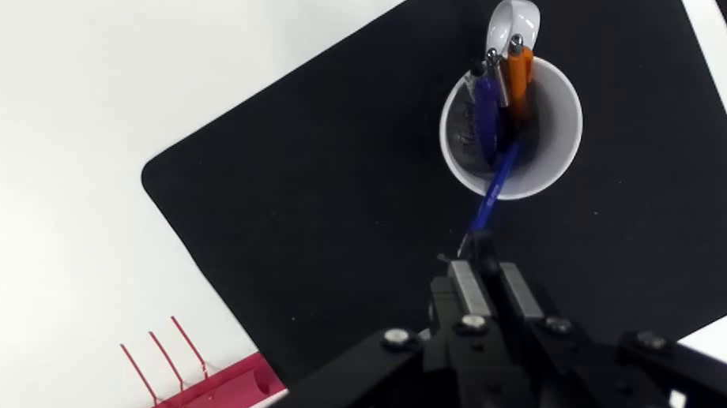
How far does the camera sit from the point at [129, 284]?
Answer: About 45.8 cm.
How far does the camera sit from the point at [174, 245]?
Answer: About 45.0 cm.
How far does the camera sit from the point at [301, 87]?
Answer: About 42.4 cm.
How far does the camera sit from the point at [62, 282]?
Answer: About 45.7 cm.
How far does the camera sit from the point at [478, 80]?
Answer: About 30.9 cm.
How far does the camera sit from the point at [539, 346]?
Answer: About 11.7 cm.
